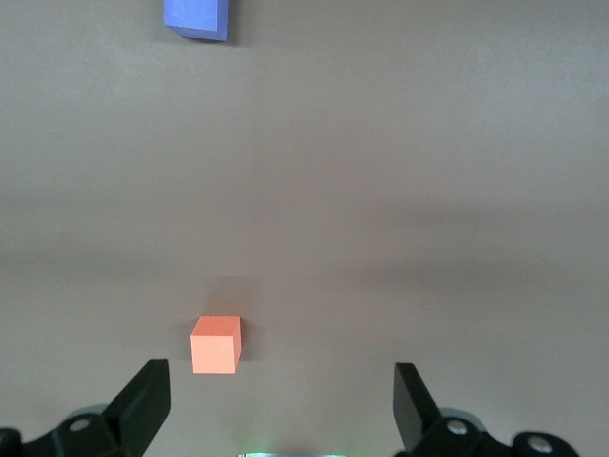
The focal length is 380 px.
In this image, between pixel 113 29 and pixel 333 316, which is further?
pixel 333 316

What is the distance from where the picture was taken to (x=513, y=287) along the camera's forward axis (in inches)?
22.98

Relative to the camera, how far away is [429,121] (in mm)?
516

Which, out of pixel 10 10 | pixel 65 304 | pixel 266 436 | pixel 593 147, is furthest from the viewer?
pixel 266 436

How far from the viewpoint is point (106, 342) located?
0.601 m

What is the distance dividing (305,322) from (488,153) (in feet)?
1.196

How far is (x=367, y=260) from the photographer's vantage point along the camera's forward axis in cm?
56.9

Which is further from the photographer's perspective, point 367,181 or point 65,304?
point 65,304

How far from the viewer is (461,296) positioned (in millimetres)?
586

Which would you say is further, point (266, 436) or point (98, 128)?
point (266, 436)

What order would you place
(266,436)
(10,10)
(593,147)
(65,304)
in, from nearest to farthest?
1. (10,10)
2. (593,147)
3. (65,304)
4. (266,436)

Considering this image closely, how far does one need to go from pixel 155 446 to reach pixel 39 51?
2.070 feet

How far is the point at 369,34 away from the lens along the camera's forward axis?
0.486 metres

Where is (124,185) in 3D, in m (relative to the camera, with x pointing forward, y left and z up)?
(0.535, 0.251, 0.061)

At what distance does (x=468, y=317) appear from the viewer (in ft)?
1.956

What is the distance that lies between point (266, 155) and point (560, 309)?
51.6cm

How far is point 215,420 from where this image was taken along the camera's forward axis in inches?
25.37

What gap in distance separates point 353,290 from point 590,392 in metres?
0.455

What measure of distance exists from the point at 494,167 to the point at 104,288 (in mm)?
600

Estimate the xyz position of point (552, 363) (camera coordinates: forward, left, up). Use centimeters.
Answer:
(62.0, -41.1, -22.5)

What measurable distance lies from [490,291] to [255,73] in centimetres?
47.1

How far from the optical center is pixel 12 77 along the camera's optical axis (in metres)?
0.496

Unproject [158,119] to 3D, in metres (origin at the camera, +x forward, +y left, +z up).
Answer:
(0.512, 0.195, 0.145)
